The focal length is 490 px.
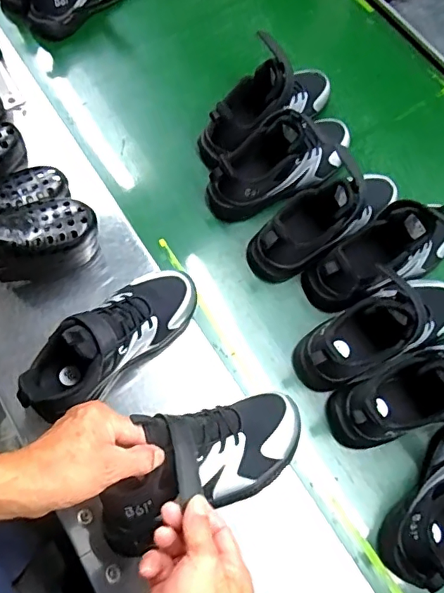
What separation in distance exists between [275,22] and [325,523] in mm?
766

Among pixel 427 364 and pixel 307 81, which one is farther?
pixel 307 81

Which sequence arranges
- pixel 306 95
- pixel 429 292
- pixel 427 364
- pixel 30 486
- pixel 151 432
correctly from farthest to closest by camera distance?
pixel 306 95 > pixel 429 292 > pixel 427 364 > pixel 151 432 > pixel 30 486

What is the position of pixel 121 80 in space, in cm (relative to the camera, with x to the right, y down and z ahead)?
(-16.0, -34.5, 76.7)

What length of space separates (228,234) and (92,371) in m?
0.291

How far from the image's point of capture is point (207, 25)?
825 mm

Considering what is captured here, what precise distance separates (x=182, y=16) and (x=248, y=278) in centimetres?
49.7

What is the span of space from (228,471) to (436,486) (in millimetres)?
230

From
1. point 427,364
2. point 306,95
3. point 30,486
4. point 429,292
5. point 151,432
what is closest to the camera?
point 30,486

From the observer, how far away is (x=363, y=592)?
521 mm

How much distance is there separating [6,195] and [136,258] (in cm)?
17.7

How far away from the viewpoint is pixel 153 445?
1.463 feet

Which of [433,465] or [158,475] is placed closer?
[158,475]

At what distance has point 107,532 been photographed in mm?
462

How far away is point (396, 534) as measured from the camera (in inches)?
21.38

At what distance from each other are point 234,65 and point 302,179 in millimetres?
254

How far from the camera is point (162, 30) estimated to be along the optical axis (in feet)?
2.672

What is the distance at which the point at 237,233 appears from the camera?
69.2cm

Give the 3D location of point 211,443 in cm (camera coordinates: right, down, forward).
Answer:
(-1.0, 13.8, 47.0)

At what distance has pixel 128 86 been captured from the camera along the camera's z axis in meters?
0.763

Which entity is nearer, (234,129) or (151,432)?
(151,432)

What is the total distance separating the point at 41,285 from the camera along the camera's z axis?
24.15 inches

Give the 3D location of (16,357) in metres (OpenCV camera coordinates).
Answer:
(-0.249, 0.073, 0.595)
